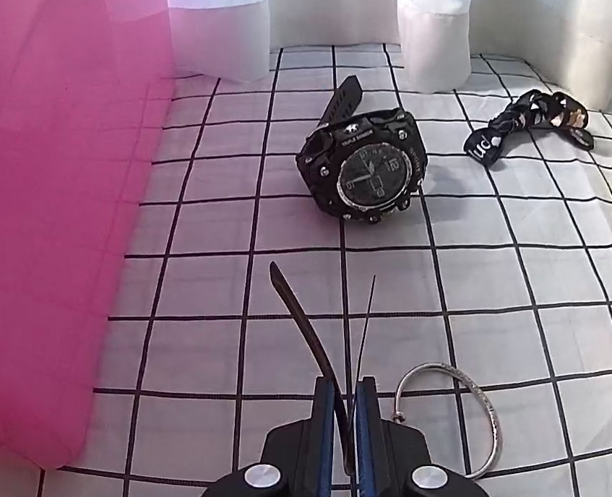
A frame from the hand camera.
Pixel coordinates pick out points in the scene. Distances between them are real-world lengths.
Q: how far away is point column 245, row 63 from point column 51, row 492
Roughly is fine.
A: That's roughly 32 cm.
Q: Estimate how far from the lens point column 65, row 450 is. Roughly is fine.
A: Point column 65, row 450 sits about 15 cm away.
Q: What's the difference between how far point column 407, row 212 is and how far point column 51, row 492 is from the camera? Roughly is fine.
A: Close to 9 cm.
